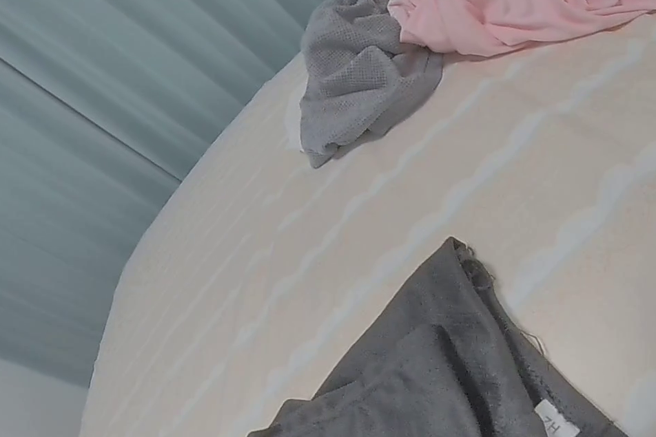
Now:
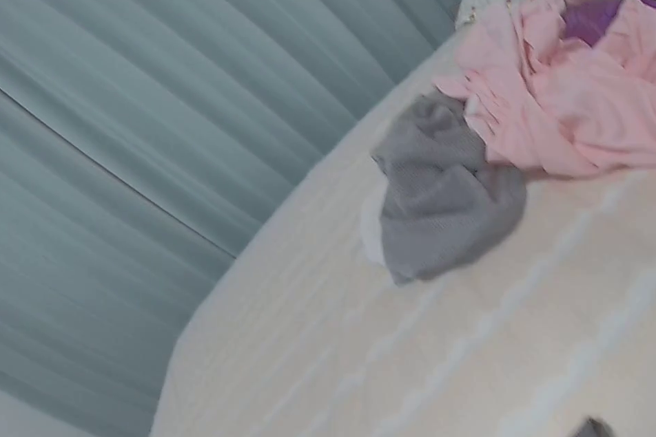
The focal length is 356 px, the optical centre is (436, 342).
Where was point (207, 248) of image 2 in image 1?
[157, 172]
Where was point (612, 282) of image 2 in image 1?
[498, 132]
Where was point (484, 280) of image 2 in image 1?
[387, 148]
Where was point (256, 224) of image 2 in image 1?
[207, 146]
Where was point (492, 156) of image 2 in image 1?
[405, 36]
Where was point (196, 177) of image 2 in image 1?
[147, 98]
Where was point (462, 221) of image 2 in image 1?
[371, 95]
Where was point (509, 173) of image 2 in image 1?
[428, 58]
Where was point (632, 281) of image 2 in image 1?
[515, 129]
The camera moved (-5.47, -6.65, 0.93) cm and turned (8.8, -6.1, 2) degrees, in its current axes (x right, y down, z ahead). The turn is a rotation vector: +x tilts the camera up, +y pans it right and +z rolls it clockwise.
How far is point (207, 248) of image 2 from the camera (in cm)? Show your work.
Match in image 1: (157, 172)
Lens distortion: too large to triangulate
Estimated depth ≈ 135.1 cm
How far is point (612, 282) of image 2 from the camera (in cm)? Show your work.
Match in image 1: (498, 132)
Lens distortion: too large to triangulate
Estimated depth ≈ 21.5 cm
